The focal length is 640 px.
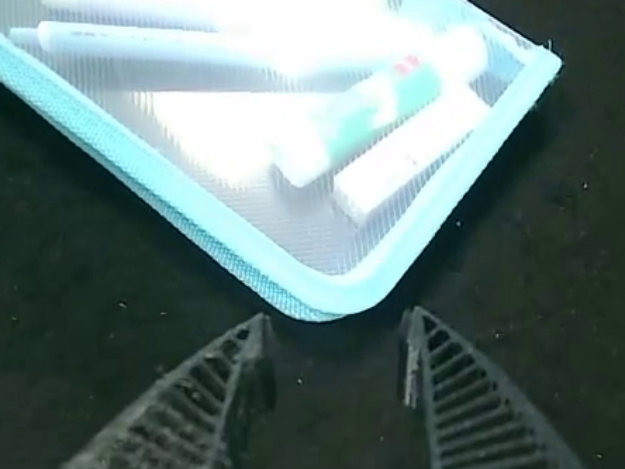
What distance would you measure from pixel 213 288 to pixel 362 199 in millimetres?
59

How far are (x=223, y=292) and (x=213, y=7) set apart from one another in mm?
116

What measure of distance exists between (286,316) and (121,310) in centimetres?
5.2

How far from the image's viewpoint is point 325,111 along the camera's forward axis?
23.4cm

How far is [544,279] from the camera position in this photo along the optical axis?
0.216 metres

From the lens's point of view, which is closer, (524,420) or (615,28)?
(524,420)

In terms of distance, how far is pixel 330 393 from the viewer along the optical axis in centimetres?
19.8

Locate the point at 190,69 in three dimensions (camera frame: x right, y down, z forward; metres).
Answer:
(-0.045, -0.061, 0.242)

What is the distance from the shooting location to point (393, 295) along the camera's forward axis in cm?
21.1

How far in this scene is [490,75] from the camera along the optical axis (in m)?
0.246

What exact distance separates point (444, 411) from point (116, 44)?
0.641 feet

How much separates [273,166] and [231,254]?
0.043 m

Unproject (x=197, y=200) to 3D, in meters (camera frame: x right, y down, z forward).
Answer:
(-0.035, -0.010, 0.199)

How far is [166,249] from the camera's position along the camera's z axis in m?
0.214

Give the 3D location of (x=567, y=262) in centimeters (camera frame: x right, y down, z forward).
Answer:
(8.8, 1.0, 21.8)

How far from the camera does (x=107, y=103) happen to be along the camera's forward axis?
235 mm

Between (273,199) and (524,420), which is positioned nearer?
(524,420)

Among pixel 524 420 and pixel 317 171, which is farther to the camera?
pixel 317 171

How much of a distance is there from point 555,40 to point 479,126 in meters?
0.059

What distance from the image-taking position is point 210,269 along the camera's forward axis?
212 millimetres

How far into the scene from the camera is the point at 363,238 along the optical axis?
0.712 feet
